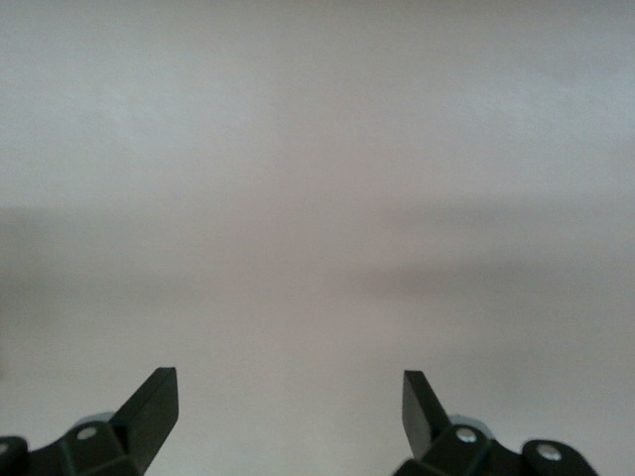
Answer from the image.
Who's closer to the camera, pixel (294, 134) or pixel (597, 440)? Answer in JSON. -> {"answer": "pixel (294, 134)"}
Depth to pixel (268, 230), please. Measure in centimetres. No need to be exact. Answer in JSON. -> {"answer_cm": 50}
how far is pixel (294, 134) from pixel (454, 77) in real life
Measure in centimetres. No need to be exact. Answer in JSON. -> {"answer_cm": 21}
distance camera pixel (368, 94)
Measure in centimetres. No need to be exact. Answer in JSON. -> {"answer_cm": 46}
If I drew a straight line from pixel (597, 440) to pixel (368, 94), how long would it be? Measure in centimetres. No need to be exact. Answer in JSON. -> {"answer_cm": 61}
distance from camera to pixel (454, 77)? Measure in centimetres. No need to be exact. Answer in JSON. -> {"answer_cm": 46}
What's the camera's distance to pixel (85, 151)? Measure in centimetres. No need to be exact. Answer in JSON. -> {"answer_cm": 48}
